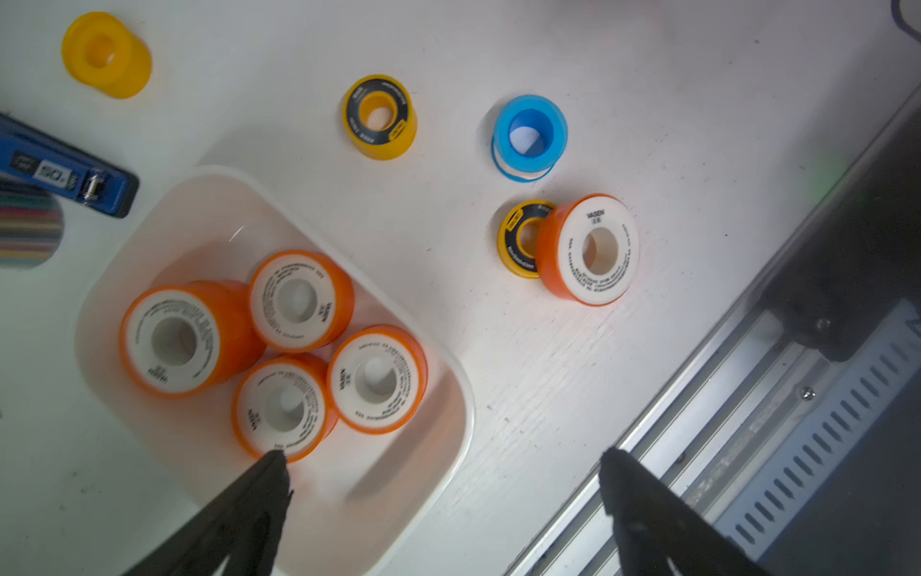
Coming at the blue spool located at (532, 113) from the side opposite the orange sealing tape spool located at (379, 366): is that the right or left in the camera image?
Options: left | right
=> right
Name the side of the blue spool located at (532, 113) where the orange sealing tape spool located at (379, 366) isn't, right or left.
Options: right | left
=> right
